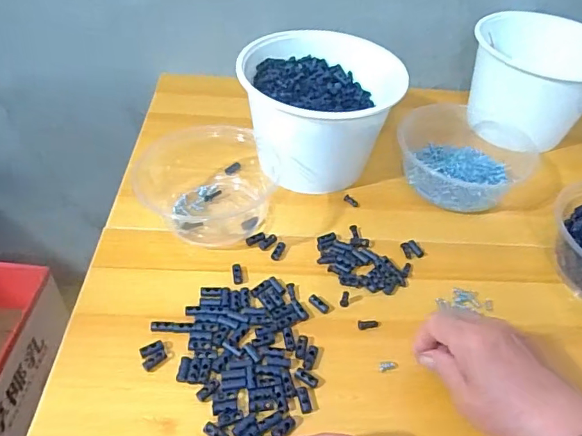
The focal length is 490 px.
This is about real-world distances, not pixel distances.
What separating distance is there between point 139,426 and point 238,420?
0.068 m

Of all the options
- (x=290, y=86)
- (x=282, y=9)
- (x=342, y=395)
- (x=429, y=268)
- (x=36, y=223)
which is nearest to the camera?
(x=342, y=395)

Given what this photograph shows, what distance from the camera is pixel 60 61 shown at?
662 mm

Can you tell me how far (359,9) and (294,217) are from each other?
1.000 ft

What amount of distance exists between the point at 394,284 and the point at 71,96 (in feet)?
1.793

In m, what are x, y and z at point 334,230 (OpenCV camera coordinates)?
(0.042, 0.012, 0.473)

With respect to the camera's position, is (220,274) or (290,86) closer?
(220,274)

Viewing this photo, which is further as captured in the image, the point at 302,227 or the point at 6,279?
the point at 6,279

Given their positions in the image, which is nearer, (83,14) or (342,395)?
(342,395)

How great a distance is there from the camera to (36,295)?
77.0 cm

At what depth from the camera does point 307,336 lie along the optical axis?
1.282ft

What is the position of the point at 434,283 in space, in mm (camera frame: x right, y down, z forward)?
(129, 59, 440)

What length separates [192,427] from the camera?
337mm

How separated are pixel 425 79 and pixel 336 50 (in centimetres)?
17.1

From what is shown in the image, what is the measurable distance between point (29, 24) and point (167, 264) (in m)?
0.405

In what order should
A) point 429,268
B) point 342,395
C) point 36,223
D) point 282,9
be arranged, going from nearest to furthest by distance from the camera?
point 342,395, point 429,268, point 282,9, point 36,223

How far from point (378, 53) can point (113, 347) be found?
1.226ft

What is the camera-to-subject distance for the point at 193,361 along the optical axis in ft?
1.206

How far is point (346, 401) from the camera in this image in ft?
1.179

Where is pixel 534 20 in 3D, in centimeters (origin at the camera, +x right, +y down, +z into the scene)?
(27.5, -22.2, 55.4)

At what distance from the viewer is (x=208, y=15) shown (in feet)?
2.153

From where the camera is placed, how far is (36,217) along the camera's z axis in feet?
2.832

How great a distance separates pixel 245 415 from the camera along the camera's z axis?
13.47 inches
